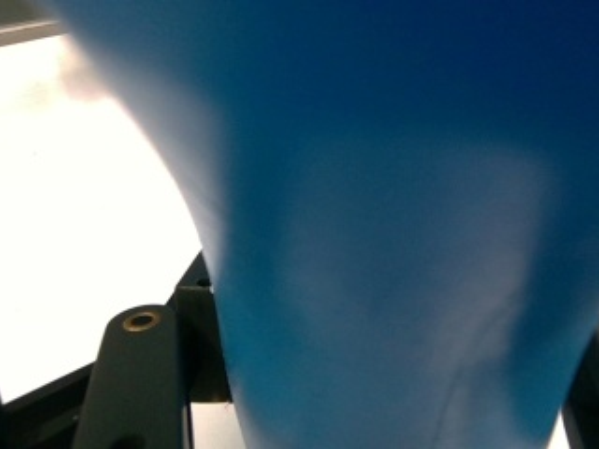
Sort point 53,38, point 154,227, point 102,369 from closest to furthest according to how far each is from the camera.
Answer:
point 102,369 → point 154,227 → point 53,38

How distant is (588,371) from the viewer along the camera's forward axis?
2.56 inches

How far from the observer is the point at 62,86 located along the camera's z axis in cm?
38.5

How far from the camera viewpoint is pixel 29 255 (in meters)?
0.215

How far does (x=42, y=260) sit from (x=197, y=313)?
17.0cm

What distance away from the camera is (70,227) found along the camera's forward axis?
0.754 ft

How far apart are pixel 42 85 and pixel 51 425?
0.414 meters

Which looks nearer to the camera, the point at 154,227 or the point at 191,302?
the point at 191,302

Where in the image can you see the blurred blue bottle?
[394, 214]

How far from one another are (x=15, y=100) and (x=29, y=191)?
16.3 centimetres

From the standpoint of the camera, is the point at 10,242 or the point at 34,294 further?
the point at 10,242

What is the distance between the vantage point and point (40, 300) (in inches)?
7.55

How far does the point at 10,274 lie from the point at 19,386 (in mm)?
70

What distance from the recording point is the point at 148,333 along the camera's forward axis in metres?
0.072

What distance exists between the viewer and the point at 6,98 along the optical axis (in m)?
0.375

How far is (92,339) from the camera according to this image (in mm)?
174

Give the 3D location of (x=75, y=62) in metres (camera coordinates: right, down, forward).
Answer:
(-0.232, -0.169, 0.434)

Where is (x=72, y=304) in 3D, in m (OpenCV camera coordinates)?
(-0.103, 0.036, 0.189)
